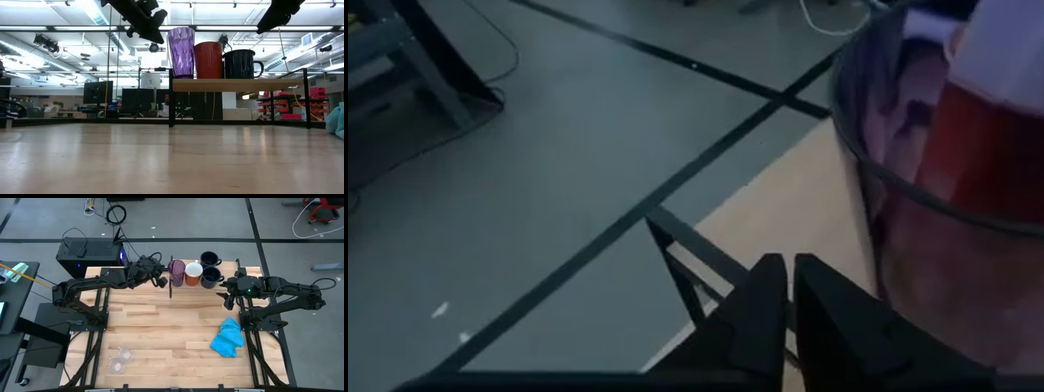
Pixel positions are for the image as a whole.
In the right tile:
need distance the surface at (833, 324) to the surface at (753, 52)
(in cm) 241.1 cm
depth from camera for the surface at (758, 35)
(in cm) 247.2 cm
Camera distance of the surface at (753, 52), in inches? 93.0 in
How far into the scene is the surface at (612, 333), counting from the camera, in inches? 57.2 in
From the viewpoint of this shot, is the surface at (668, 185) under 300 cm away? Yes
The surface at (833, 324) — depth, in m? 0.073 m
